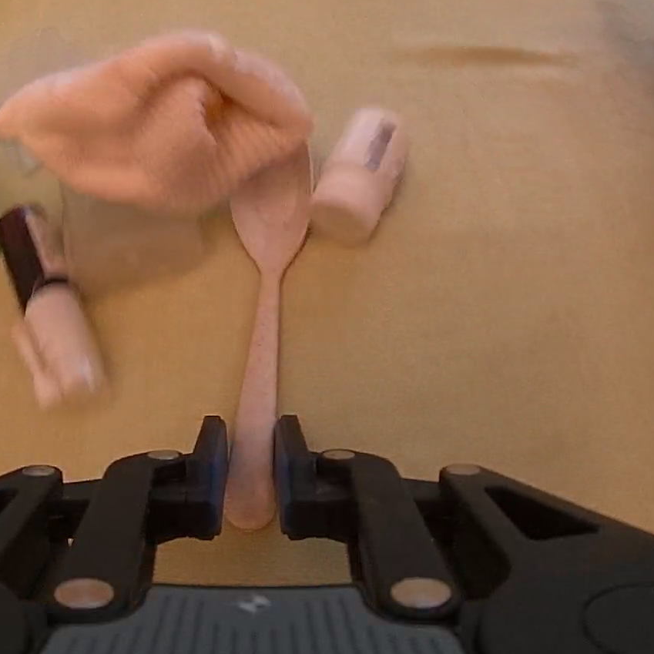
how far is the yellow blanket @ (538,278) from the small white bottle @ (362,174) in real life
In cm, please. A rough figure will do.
Around 7 centimetres

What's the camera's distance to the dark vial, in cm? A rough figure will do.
Around 19 centimetres

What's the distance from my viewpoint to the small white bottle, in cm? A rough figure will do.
Around 19 centimetres

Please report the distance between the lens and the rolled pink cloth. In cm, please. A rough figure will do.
Around 17 centimetres

